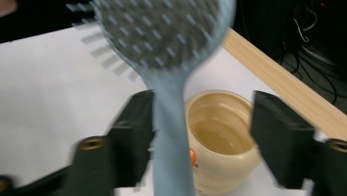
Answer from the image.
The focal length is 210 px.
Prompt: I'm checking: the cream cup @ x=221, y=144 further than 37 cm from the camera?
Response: No.

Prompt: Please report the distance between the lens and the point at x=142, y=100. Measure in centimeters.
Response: 9.0 cm.

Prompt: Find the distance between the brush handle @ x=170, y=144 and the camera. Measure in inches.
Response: 4.7 in.

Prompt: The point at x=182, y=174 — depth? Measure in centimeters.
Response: 13.1 cm.

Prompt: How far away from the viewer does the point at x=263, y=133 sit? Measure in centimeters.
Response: 8.6 cm.

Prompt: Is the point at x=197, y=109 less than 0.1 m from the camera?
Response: No.

